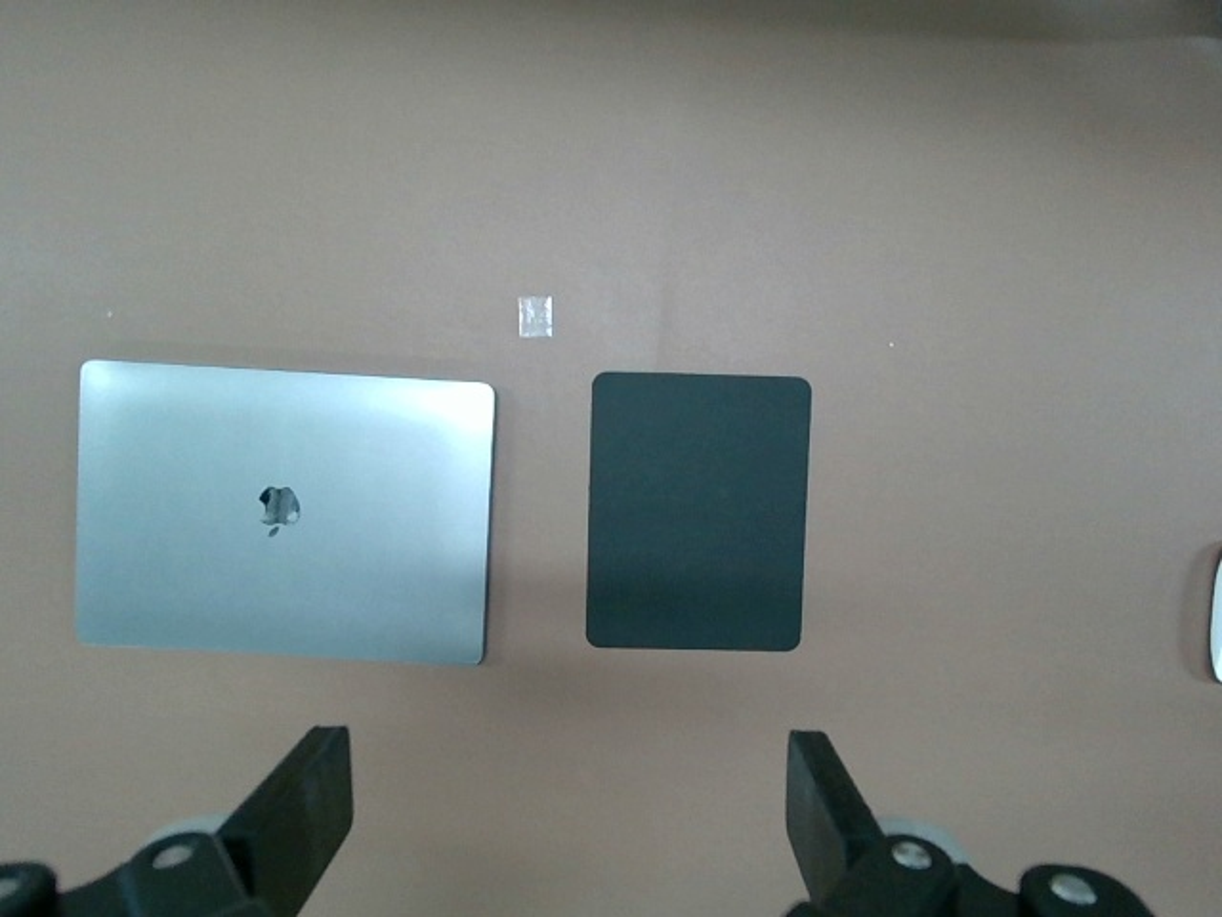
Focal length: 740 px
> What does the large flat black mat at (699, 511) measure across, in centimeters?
That'd be about 16.2 centimeters.
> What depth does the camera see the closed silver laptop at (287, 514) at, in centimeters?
Around 54.4 centimeters.
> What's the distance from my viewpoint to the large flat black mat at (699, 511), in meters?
Estimated at 0.556 meters.
